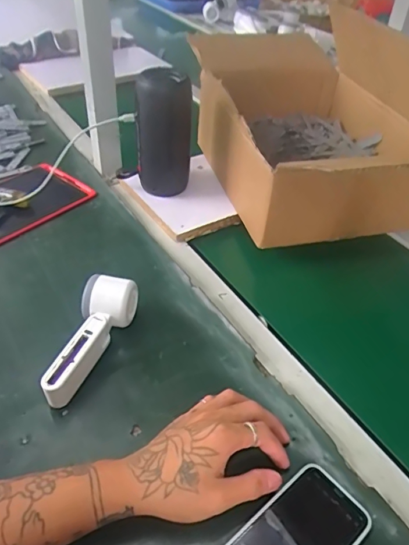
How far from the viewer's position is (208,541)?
0.394 meters

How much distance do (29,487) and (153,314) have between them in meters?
0.260

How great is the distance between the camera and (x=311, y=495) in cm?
42.1

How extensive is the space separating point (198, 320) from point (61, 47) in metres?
1.005

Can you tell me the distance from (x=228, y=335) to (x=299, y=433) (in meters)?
0.143

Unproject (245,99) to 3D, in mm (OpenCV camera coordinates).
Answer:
(75, -319, 852)

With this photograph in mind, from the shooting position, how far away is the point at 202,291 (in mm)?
607

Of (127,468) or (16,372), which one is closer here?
(127,468)

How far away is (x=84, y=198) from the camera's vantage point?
762 millimetres

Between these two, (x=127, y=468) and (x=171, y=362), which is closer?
(x=127, y=468)

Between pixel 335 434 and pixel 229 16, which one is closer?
pixel 335 434

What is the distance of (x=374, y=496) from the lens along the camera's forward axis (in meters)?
0.428

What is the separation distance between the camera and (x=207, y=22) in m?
1.703

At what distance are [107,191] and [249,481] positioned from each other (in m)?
0.582

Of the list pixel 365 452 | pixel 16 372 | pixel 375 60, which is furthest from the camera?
pixel 375 60

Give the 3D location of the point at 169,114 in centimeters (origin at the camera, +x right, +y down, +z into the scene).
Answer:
(-5.3, -23.7, 69.4)

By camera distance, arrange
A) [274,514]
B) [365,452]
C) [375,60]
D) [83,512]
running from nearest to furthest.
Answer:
[83,512] < [274,514] < [365,452] < [375,60]

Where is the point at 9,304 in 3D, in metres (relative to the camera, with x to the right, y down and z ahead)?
(-0.258, 0.042, 0.611)

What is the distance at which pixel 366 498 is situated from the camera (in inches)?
16.74

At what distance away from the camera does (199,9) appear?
1947mm

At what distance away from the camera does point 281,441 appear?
45.5 cm

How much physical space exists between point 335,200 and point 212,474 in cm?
39.6

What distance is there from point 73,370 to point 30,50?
1.243 metres
